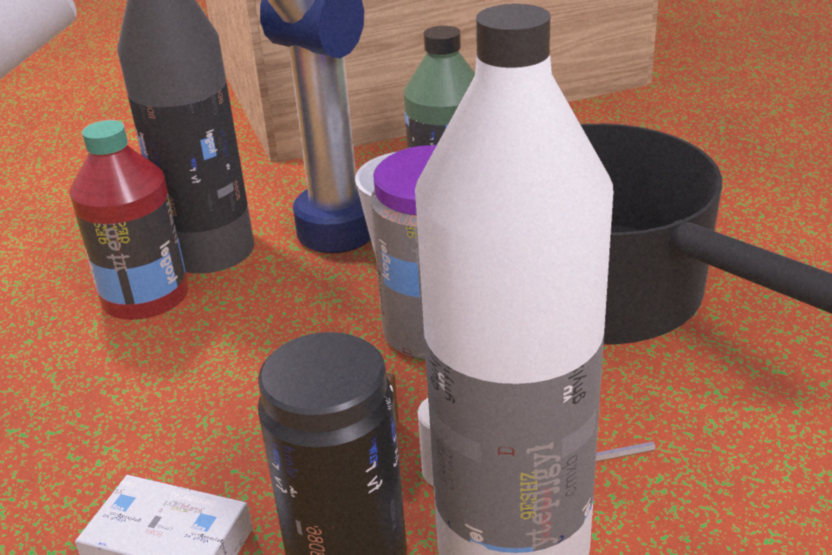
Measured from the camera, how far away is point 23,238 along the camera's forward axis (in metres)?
0.888

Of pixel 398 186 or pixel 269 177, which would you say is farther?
pixel 269 177

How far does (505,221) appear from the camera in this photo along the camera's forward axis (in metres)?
0.409

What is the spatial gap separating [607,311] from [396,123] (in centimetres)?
38.5

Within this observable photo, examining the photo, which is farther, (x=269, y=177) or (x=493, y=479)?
(x=269, y=177)

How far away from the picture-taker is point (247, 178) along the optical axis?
960 mm

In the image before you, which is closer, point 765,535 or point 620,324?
point 765,535

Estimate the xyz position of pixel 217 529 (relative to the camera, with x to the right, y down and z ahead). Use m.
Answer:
(-0.112, 0.143, 0.564)

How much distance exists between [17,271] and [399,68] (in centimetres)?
40.0

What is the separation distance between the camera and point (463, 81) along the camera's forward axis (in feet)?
2.641

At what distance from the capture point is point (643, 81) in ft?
3.549

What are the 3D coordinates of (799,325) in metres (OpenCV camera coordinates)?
(0.279, 0.035, 0.725)

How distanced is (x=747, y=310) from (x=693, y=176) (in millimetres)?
111

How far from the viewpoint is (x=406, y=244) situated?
2.154ft

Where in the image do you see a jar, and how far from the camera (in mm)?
(332,447), 474 mm

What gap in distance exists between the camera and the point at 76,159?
101.4 centimetres

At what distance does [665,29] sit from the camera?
3.996 feet

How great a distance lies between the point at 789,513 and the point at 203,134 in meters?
0.488
